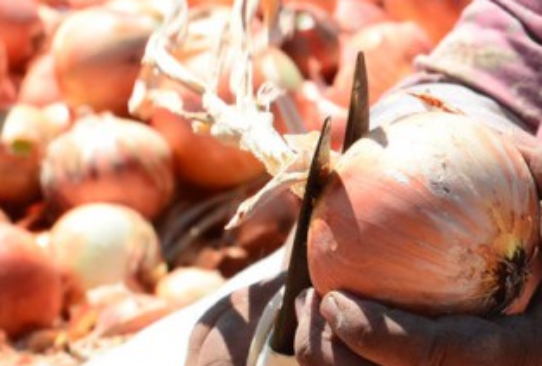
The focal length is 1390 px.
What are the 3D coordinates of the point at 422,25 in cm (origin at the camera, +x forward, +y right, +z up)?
(287, 31, 33)

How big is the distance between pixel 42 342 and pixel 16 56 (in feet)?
2.56

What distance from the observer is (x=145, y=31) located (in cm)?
256

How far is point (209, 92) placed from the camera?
1228 mm

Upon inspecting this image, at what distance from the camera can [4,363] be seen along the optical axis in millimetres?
2075

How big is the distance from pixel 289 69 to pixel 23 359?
2.48 ft

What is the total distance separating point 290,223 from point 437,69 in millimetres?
811

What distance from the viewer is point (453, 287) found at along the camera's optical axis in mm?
924

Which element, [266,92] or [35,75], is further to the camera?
[35,75]

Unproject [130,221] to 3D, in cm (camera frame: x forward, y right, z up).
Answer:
(235, -24, -7)

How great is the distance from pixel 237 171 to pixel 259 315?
1.22 meters

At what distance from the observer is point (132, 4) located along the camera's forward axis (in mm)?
2716

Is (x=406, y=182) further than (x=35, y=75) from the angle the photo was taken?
No

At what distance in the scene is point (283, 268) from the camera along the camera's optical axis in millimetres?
1403

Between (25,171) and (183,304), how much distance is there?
47cm

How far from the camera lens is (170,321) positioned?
5.14 ft

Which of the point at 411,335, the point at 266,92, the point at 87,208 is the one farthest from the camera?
the point at 87,208

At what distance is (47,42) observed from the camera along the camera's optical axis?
2824mm

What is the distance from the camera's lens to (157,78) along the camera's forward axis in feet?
7.92

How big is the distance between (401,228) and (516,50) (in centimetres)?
71

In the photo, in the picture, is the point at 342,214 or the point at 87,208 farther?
the point at 87,208

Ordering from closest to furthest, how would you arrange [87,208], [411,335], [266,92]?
[411,335] < [266,92] < [87,208]

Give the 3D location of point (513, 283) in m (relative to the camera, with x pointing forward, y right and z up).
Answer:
(0.94, 0.16, -0.07)
